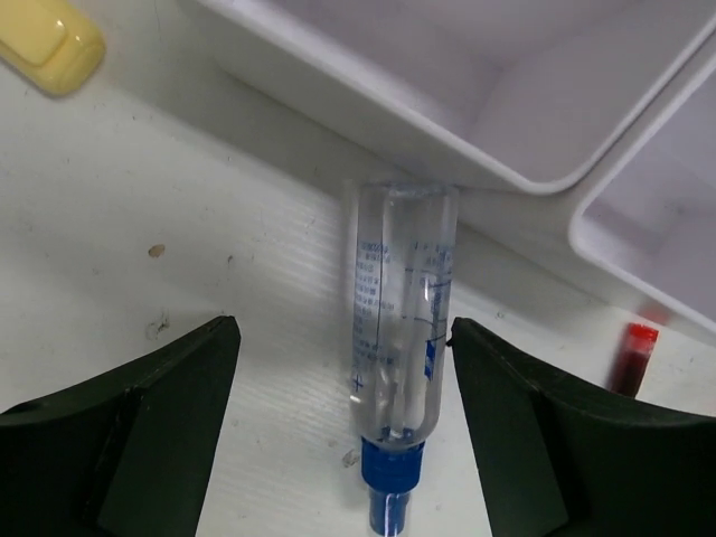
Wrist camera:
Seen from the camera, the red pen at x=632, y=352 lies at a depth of 18.2cm.
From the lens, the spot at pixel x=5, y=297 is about 14.2cm away.
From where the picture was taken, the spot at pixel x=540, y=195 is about 9.0cm away.
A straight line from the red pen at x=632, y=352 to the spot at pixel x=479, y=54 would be 13.5cm long.
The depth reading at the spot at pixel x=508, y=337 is 17.5cm.
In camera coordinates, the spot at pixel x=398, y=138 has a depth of 10.4cm.
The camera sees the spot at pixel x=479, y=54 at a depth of 14.5cm.
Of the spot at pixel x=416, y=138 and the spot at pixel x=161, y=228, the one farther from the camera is the spot at pixel x=161, y=228.
